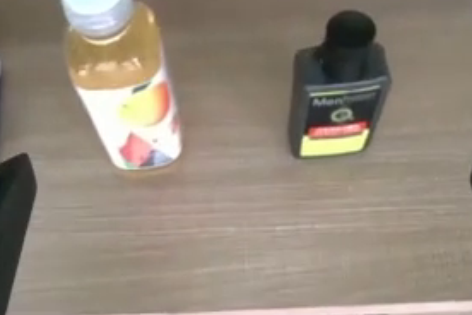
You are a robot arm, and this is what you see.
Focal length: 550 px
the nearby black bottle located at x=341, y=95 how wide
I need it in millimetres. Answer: 62 millimetres.
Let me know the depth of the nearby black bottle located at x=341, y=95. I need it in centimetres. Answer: 36.7 centimetres.
